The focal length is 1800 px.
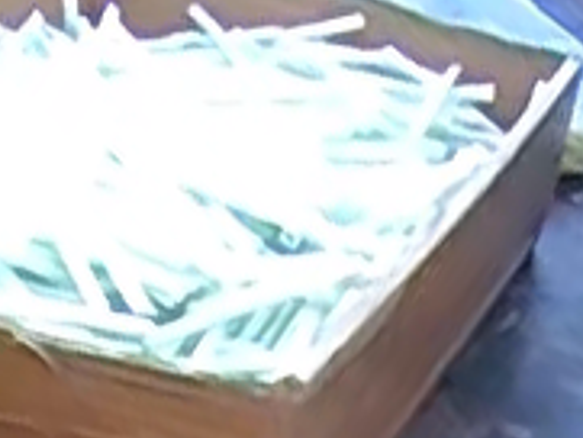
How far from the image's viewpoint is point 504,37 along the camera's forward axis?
75.5 centimetres

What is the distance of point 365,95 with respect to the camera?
29.03 inches

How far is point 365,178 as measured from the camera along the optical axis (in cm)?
65.9

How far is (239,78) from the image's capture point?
725mm

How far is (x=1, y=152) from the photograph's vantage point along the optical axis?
1.996 feet

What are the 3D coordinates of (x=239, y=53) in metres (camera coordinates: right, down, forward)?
(-0.022, -0.069, 0.758)

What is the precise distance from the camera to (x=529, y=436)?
2.143ft

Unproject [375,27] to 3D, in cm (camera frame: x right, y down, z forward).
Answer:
(3.5, -8.2, 78.4)

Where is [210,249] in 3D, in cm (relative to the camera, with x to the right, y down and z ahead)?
(-2.6, 1.0, 57.9)

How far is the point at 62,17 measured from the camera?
2.443 feet

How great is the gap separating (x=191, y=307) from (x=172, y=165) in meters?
0.07

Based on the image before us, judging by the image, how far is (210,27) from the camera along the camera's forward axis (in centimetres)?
78.7

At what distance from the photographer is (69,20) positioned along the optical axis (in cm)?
73.9

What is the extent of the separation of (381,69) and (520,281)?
0.349ft

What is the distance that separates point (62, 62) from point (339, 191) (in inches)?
5.15

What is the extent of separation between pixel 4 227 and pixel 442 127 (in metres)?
0.22

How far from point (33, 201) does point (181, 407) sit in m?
0.11
